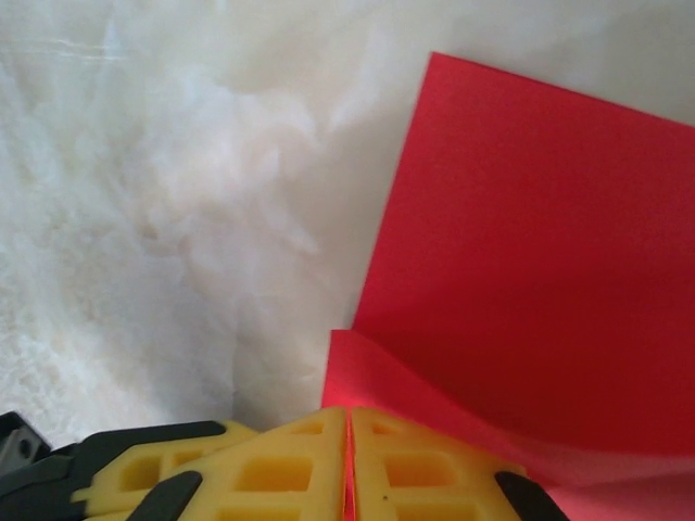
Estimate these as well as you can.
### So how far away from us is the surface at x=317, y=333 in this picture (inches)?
4.4 inches

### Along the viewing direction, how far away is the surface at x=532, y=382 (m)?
0.079 metres

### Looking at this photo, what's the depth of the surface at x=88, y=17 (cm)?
12.6 centimetres

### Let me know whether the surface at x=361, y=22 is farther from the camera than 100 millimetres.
nope

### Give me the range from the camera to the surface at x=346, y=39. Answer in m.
0.081 metres

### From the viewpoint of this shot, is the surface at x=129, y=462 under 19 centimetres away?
yep

